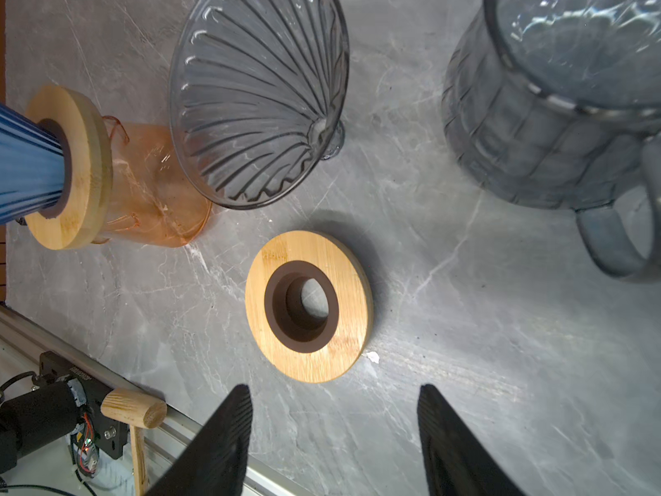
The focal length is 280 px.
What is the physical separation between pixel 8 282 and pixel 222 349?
19.02 inches

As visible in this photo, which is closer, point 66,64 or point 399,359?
point 399,359

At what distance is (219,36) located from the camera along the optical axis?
151mm

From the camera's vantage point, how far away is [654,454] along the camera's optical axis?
0.450 ft

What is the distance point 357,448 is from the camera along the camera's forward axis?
0.21 meters

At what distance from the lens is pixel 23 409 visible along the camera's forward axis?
32.8 centimetres

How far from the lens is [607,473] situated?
5.75 inches

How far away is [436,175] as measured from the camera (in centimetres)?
17.4

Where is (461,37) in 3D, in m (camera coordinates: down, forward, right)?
(-0.113, 0.154, 0.076)

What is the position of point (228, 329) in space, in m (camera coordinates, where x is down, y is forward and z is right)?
(0.070, 0.263, -0.094)

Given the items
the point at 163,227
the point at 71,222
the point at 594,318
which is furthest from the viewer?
the point at 163,227

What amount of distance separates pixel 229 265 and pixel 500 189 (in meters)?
0.22

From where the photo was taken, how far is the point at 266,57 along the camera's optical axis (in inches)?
6.39

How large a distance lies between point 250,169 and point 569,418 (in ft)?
0.73

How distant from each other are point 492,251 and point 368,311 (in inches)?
3.21

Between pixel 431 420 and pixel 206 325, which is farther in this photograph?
pixel 206 325

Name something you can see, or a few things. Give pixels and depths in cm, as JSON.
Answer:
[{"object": "wooden collar", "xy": [89, 172], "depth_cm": 16.8}]

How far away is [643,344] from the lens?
136mm
